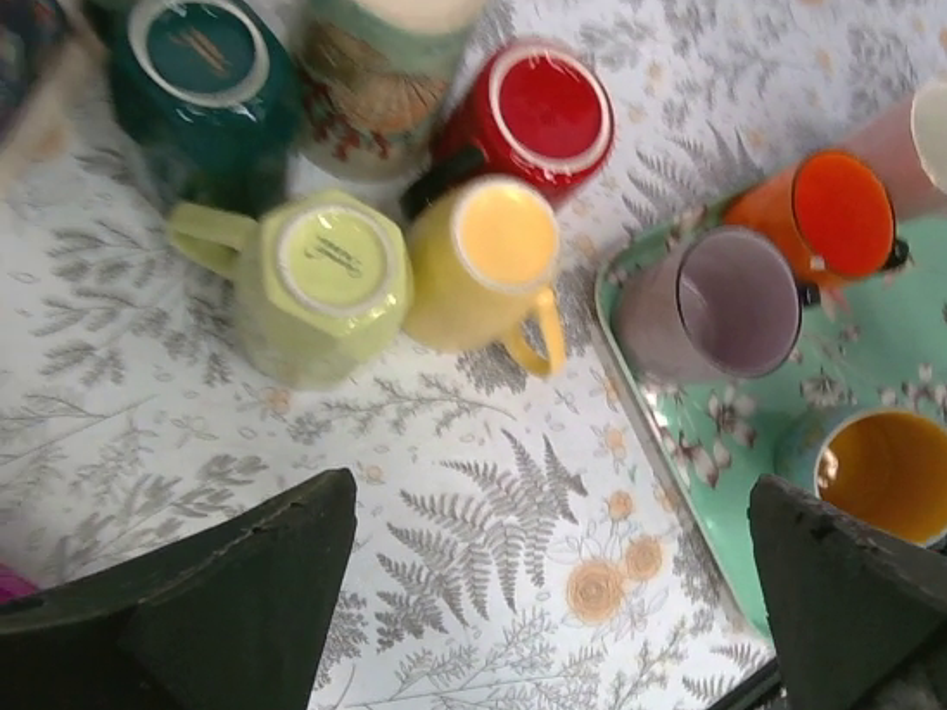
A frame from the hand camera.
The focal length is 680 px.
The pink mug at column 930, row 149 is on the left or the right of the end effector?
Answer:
Right, I think.
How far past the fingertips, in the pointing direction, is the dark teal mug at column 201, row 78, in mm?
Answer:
About 182 millimeters, forward only.
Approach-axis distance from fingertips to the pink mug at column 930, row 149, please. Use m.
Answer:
0.331 meters forward.
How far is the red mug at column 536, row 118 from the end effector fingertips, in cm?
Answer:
26.1 centimeters.
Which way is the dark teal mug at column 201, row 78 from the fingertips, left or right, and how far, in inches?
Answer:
Estimate: 5.5 inches to the left.
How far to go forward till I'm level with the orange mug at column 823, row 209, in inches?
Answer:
The orange mug at column 823, row 209 is 11.5 inches ahead.
